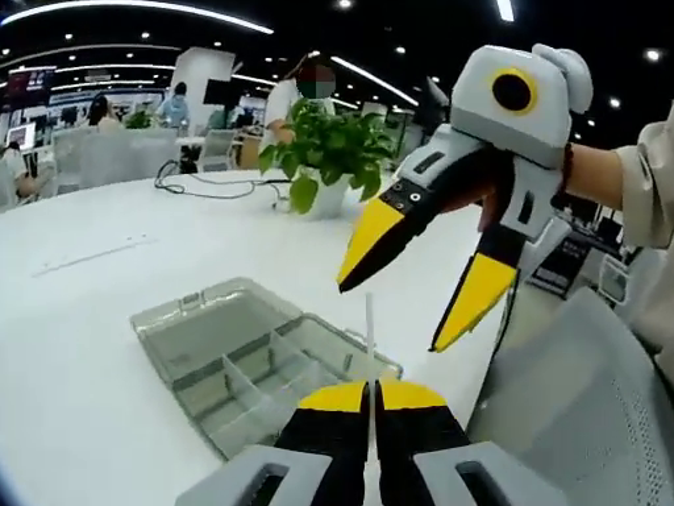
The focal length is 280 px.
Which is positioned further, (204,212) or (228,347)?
(204,212)

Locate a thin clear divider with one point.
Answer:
(371, 332)

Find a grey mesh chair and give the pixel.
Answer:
(587, 430)

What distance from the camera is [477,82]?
0.121 metres

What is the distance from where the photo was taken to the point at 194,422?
144 mm

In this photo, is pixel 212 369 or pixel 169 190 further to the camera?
pixel 169 190

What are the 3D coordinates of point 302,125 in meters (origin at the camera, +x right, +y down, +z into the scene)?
(-0.097, -0.329, 0.666)

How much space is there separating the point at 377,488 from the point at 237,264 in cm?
37.8

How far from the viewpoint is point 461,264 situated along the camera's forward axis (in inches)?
24.15

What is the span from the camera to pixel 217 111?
3.354m

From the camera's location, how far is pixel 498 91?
11.4 centimetres

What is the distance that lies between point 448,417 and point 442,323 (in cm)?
4.9

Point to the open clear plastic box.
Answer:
(238,364)

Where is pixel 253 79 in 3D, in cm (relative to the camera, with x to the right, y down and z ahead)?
(-188.2, -365.0, 489.5)

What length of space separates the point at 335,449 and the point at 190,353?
211 millimetres

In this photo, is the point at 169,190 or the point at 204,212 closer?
the point at 204,212

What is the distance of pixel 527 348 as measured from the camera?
0.255m

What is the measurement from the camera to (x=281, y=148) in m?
0.658

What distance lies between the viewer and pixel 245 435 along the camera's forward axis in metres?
0.180

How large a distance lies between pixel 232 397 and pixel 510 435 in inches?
9.88
